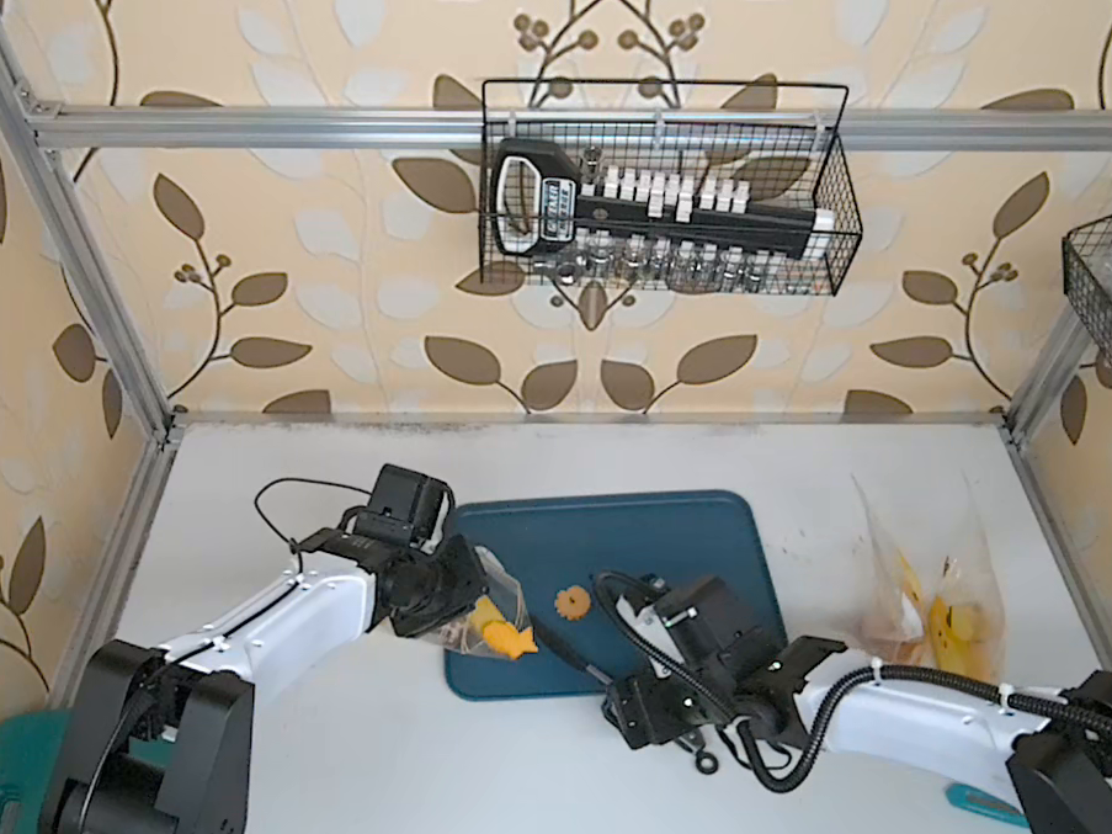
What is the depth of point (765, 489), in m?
1.161
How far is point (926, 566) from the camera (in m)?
1.004
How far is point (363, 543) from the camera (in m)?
0.699
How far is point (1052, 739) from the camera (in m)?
0.501
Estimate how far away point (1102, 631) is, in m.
1.072
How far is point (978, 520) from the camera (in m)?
1.137
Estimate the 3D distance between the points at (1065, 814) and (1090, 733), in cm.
8.1
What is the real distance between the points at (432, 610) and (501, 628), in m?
0.184
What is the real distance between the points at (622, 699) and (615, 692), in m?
0.009
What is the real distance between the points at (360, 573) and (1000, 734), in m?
0.423
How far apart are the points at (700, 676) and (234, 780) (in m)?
0.413
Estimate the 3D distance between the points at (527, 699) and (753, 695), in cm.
33.4
